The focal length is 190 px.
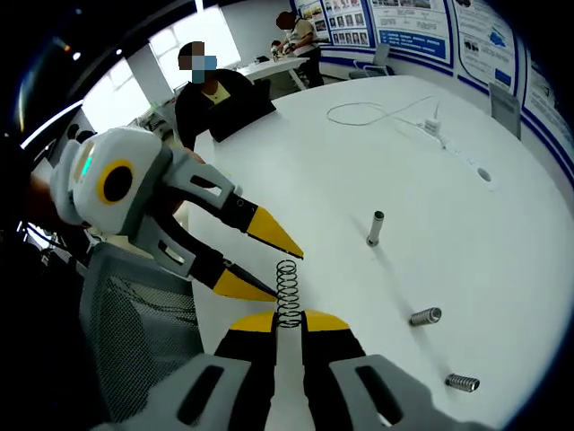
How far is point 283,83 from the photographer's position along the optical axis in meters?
2.25

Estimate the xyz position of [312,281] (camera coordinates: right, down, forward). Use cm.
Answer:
(2.7, 7.2, 22.0)

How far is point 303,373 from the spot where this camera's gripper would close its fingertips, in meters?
0.11

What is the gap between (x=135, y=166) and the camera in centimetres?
8.3

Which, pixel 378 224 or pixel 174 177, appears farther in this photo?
pixel 378 224

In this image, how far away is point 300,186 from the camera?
31.7cm

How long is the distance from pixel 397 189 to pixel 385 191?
2.3cm

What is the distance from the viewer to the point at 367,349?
15.8cm

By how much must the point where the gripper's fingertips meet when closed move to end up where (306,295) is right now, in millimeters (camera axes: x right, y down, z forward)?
(15, 25, 86)

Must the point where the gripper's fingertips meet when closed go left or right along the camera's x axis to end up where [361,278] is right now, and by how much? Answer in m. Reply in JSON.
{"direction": "right", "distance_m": 0.081}

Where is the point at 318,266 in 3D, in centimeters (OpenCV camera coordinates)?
(3.6, 5.5, 22.9)

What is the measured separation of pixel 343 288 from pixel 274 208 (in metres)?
0.16

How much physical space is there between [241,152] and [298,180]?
20.1cm

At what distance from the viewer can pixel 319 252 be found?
240 mm

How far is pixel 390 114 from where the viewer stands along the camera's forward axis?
0.41 meters

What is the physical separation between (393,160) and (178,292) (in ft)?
1.45

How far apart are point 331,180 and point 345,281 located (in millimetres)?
173

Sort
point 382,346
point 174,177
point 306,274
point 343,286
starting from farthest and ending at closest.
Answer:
point 306,274 > point 343,286 > point 382,346 > point 174,177

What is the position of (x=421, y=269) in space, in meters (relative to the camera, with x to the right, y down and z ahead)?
(0.164, 0.059, 0.189)

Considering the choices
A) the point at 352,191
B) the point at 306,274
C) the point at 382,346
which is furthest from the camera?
the point at 352,191

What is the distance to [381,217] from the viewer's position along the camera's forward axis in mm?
182

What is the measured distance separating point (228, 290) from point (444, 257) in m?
0.26

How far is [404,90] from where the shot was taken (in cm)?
51.5

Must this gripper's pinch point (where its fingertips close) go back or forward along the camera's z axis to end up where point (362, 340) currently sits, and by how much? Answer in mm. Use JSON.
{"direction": "forward", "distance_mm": 40}

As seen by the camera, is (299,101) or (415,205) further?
(299,101)

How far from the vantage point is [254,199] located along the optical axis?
1.066 feet
